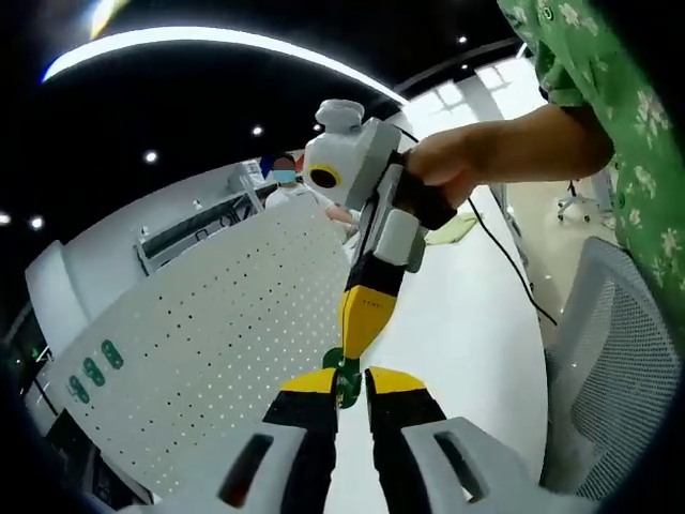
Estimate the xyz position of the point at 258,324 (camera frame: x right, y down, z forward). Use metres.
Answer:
(-0.160, 0.111, 0.370)

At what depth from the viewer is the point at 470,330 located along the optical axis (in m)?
0.357

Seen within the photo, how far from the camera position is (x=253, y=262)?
39.3 cm

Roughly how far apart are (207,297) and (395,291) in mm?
316

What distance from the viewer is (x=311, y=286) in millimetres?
484

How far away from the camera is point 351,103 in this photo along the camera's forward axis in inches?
5.62

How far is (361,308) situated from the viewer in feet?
0.419

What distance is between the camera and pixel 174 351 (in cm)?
24.6

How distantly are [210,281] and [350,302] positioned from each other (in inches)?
11.83

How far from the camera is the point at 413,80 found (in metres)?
3.551

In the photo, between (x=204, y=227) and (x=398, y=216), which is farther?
(x=204, y=227)

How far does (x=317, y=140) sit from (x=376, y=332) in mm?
139

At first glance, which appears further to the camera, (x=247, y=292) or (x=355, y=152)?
(x=247, y=292)

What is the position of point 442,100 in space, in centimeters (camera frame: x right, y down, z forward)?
(214.1, -368.7, 385.0)

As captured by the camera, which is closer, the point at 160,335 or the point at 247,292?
the point at 160,335

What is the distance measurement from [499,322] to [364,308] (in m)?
0.333

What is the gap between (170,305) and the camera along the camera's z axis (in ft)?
0.855
